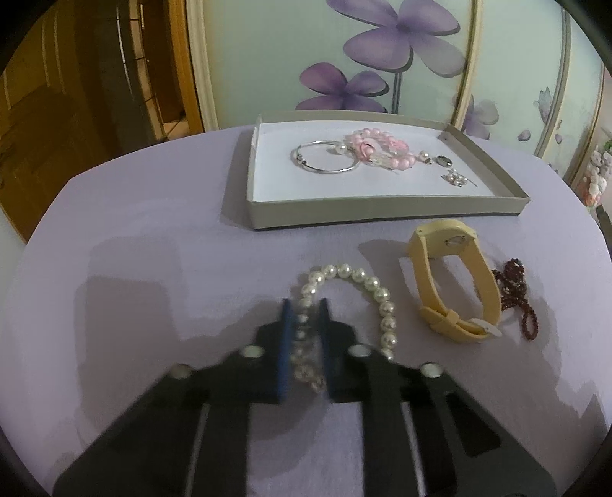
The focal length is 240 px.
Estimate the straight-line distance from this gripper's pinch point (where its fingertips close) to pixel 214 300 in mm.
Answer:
55

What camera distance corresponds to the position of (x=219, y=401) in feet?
0.178

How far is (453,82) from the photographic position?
511 mm

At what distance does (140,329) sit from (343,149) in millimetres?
251

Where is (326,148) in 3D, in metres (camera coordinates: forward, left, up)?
(0.246, -0.023, 0.113)

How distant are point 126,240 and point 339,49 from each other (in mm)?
645

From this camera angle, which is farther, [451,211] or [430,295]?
[451,211]

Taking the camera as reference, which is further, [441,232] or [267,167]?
[267,167]

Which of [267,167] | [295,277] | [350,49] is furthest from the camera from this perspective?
[350,49]

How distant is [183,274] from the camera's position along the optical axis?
0.476 ft

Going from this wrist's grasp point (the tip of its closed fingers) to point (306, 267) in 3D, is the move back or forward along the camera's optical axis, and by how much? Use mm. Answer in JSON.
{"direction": "forward", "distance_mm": 19}

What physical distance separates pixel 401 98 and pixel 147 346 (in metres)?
0.806

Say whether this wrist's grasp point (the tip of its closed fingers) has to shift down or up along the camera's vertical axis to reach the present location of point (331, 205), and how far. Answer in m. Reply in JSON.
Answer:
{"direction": "up", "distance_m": 0.064}

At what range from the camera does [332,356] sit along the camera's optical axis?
0.259 ft

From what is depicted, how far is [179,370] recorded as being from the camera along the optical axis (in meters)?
0.064

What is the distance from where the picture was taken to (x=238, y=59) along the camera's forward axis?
1.445 feet

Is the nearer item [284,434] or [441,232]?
[284,434]

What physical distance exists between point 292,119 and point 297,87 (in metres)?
0.375

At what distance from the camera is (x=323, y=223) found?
0.173m

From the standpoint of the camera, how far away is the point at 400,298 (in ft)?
0.444

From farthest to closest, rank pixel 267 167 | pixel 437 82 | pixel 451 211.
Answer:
1. pixel 437 82
2. pixel 267 167
3. pixel 451 211

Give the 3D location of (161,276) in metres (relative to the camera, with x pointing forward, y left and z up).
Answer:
(0.143, 0.101, -0.019)

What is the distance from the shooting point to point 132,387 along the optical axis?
0.305 ft

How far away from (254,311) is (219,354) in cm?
3.3

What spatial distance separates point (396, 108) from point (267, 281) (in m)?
0.722

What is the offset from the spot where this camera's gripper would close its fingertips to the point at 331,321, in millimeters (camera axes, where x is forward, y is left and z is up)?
(-29, -12, 3)

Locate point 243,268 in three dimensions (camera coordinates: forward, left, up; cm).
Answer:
(14.9, 4.0, -1.2)
